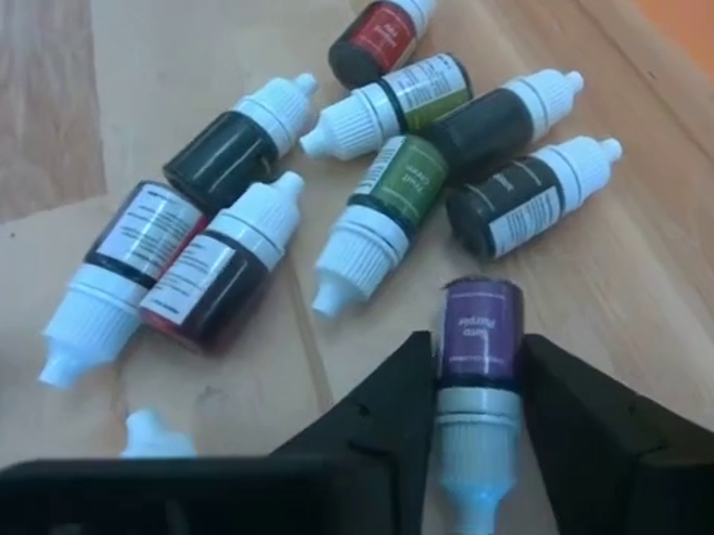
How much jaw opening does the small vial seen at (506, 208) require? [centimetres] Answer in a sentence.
Side to side, the width of the small vial seen at (506, 208) is about 1.7 cm.
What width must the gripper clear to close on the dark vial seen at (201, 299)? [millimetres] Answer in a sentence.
To fit around the dark vial seen at (201, 299), the fingers should spread 17 mm.
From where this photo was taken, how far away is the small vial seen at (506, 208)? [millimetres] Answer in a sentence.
Seen from the camera, the small vial seen at (506, 208) lies at a depth of 109 mm.
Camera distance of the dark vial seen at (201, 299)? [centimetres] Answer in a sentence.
The range from the camera to the dark vial seen at (201, 299) is 10.1 cm.
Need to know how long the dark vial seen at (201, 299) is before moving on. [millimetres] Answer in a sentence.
Physically, the dark vial seen at (201, 299) is about 49 mm in length.
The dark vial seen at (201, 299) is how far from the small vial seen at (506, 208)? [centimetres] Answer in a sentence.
The distance from the small vial seen at (506, 208) to the dark vial seen at (201, 299) is 6.9 cm.
